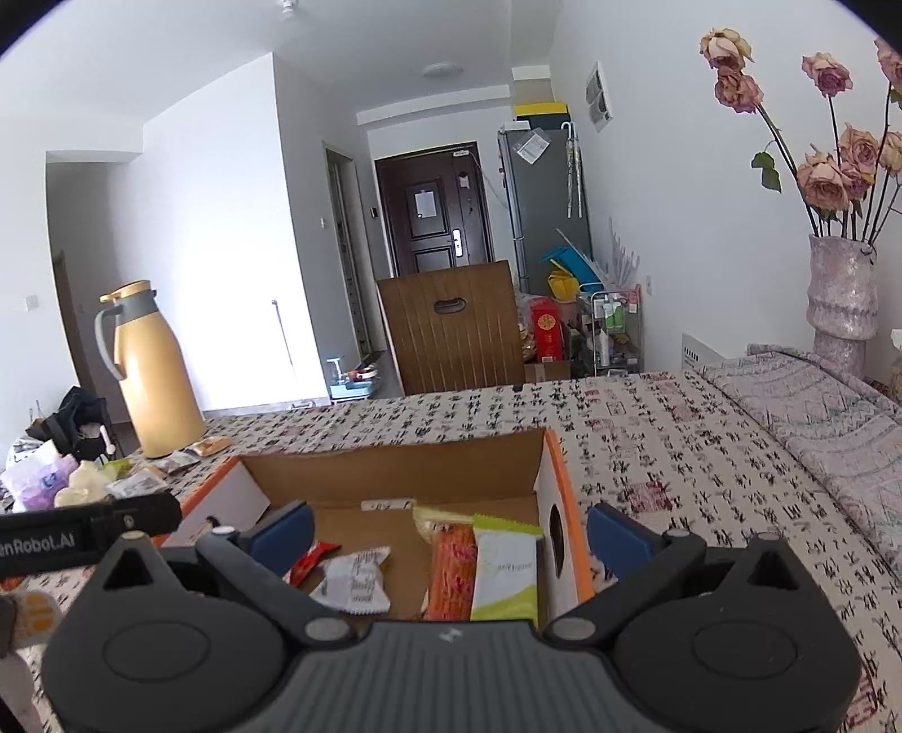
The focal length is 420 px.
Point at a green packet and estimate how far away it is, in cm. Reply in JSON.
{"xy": [505, 594], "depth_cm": 25.0}
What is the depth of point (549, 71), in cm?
264.6
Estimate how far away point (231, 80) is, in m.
2.008
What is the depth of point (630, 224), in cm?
178.3
